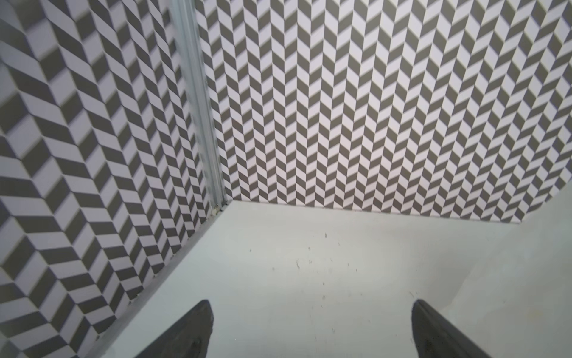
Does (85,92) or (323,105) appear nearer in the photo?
(85,92)

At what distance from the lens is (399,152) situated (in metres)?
0.45

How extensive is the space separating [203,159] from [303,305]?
0.36m

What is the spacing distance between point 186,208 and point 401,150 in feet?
1.57

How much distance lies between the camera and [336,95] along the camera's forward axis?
0.42 meters

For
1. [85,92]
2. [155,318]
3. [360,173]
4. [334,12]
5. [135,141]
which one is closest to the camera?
[85,92]

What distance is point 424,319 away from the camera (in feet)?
0.27

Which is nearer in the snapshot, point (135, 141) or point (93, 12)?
point (93, 12)

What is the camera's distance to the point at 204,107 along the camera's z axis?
0.42 meters

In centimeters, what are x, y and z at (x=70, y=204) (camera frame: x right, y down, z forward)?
(-26.1, 1.2, 22.3)

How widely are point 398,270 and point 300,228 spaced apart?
0.19m

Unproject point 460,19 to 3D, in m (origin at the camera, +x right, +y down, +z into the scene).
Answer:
(0.269, -0.282, 0.348)

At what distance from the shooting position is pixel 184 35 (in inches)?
13.99

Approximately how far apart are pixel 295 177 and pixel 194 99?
266 millimetres

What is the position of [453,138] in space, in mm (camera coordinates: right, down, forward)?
(319, -109, 430)

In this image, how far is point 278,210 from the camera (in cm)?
47.2

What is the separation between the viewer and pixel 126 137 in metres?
0.28

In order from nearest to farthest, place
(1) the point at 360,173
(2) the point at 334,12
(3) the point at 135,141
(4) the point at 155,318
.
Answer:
(4) the point at 155,318 → (3) the point at 135,141 → (2) the point at 334,12 → (1) the point at 360,173

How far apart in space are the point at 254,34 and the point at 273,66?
6.0 cm

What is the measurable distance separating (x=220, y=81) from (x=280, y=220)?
1.003ft

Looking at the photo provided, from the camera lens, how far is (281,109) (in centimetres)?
44.3

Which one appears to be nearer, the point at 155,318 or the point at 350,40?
the point at 155,318

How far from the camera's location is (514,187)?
1.498 ft
